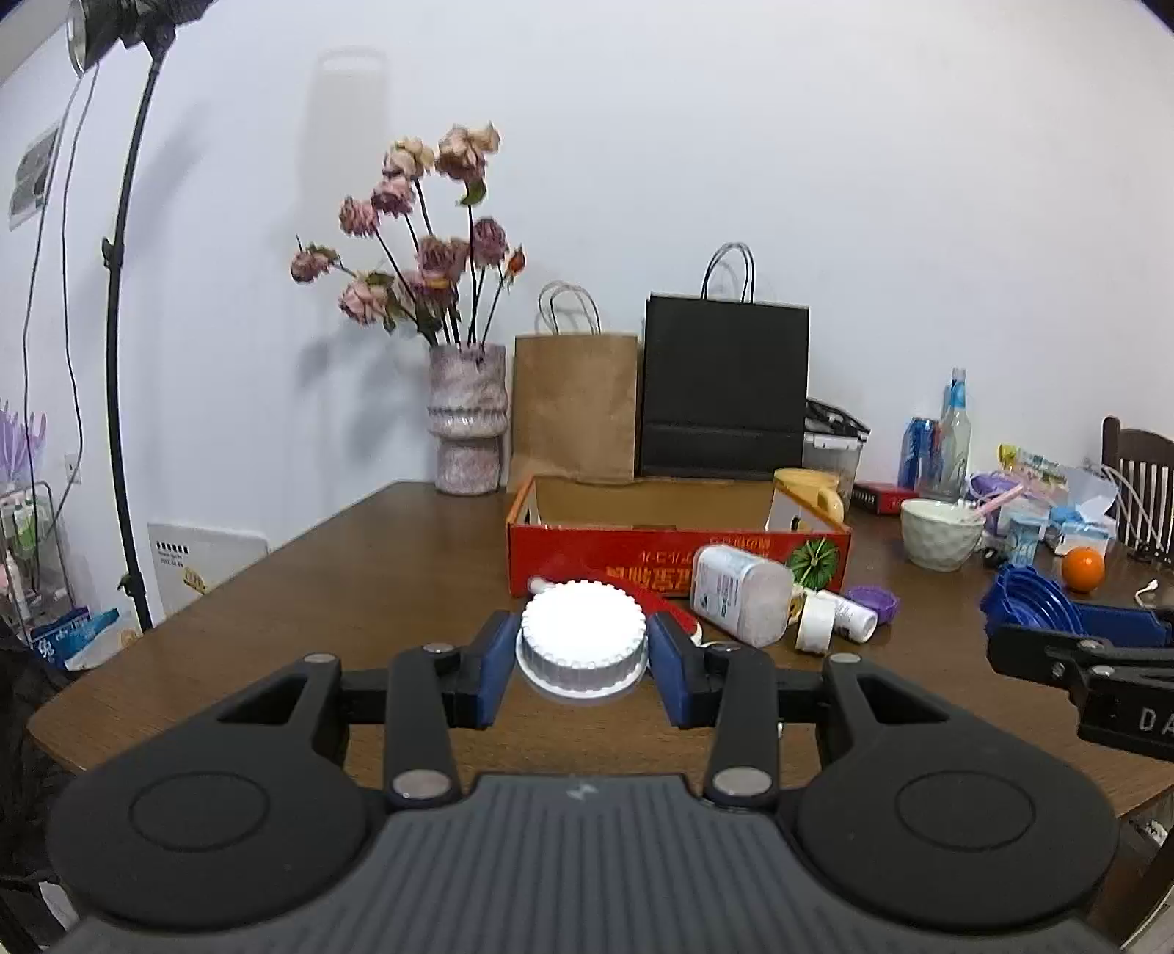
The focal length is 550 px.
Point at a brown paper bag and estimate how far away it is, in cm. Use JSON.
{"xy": [572, 382], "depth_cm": 87.4}
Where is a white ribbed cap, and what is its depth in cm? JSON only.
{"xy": [580, 641], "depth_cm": 13.9}
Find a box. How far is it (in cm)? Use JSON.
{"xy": [642, 531], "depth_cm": 48.5}
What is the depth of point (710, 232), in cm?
85.5
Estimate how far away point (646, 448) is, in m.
0.837
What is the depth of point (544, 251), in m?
0.887
